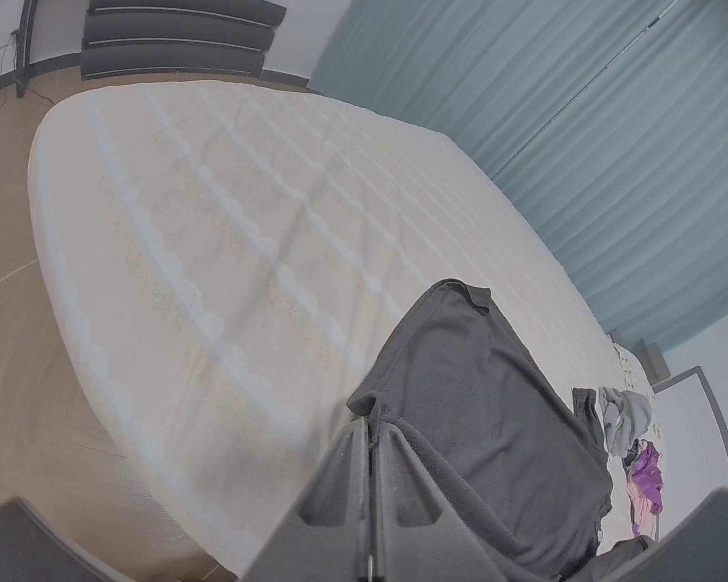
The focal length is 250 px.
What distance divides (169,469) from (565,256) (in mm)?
1829

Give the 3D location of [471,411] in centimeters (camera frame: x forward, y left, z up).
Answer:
(22.8, -10.8, -12.1)

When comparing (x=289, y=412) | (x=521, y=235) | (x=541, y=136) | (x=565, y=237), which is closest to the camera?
(x=289, y=412)

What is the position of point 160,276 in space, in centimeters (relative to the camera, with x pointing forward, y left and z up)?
(15.1, 14.3, 1.1)

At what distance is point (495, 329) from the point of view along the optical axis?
0.333m

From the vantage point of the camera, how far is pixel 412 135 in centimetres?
74.6

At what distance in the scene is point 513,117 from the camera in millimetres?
1151

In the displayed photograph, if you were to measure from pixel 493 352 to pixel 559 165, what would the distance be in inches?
57.88

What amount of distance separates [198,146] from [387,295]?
26.6 centimetres

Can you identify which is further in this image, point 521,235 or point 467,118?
point 467,118

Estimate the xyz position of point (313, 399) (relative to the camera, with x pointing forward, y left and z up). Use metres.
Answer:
(0.168, 0.036, -0.076)

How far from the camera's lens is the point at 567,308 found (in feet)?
2.299

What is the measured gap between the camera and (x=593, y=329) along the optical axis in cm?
87.2

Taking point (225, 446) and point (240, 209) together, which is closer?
point (225, 446)

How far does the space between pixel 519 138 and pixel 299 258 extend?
1.595 meters

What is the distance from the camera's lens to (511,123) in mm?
1174

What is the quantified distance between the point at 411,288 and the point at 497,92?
1.590m

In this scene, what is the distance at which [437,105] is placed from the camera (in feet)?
4.467

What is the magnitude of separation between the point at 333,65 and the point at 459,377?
2.337 metres

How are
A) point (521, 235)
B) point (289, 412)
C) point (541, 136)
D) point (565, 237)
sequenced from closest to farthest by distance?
point (289, 412)
point (521, 235)
point (541, 136)
point (565, 237)

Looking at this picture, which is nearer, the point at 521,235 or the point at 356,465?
the point at 356,465

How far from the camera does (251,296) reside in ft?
0.599

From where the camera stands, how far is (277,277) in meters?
0.204
